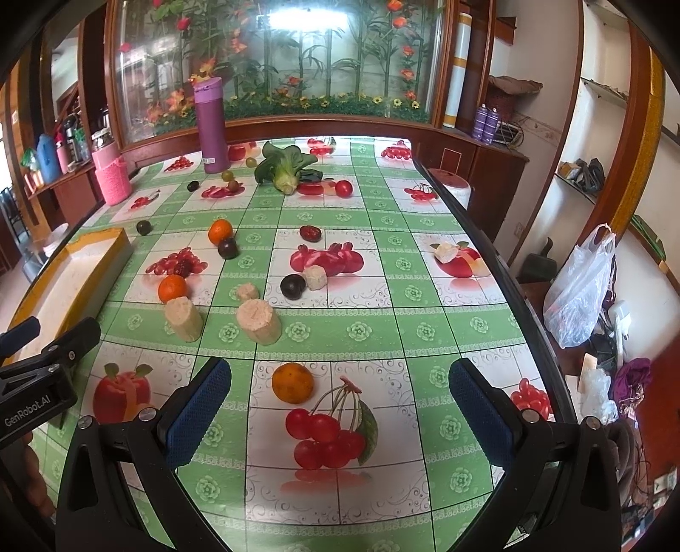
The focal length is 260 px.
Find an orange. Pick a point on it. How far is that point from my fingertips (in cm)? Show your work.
Where the fingertips would meet: pixel (339, 355), depth ≈ 12.9 cm
Orange: pixel (292, 382), depth ≈ 17.8 cm
Forward = object depth - fingertip depth = 17.8 - 12.9 = 4.9 cm
Right of the fingertips ≈ -3.4 cm
Down from the fingertips ≈ 3.5 cm
Total distance = √(forward² + right² + down²) = √(4.9² + (-3.4)² + 3.5²) = 6.9 cm
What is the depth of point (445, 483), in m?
0.144
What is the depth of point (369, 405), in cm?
19.2
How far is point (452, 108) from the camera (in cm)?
118.0
